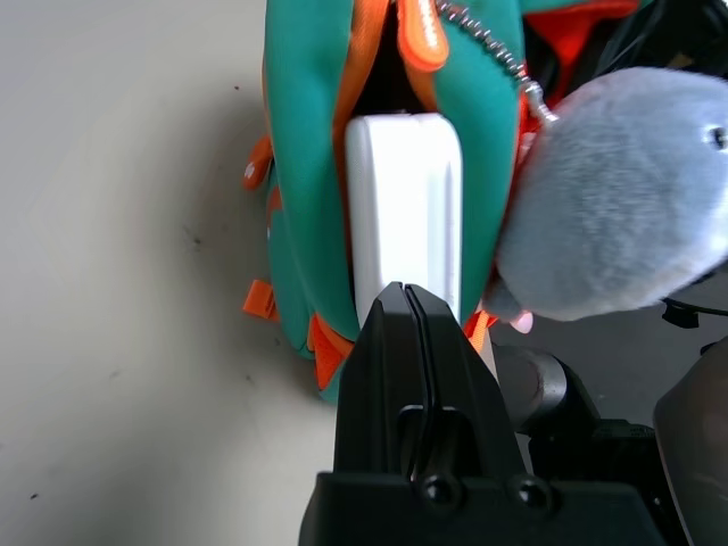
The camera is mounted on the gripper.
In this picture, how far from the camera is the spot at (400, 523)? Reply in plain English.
That's 5.6 cm.
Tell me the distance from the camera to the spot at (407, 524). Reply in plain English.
About 5.6 cm.
